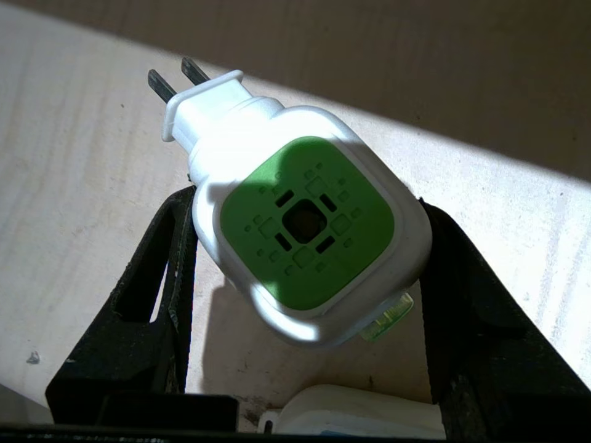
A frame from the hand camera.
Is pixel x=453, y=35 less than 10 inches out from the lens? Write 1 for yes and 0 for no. 1
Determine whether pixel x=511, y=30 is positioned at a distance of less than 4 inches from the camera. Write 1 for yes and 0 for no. 0
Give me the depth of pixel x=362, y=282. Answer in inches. about 3.6 inches
